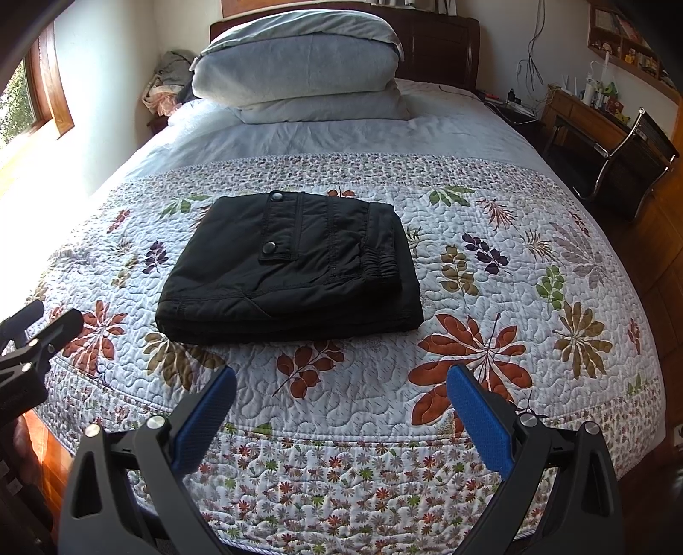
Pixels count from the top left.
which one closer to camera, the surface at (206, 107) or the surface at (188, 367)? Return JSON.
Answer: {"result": "surface at (188, 367)"}
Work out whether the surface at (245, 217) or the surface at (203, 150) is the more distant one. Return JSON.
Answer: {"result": "surface at (203, 150)"}
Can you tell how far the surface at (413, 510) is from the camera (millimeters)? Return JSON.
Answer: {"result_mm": 196}
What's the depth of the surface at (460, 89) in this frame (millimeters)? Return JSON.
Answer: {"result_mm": 1141}
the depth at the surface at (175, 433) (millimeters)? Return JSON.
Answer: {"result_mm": 66}
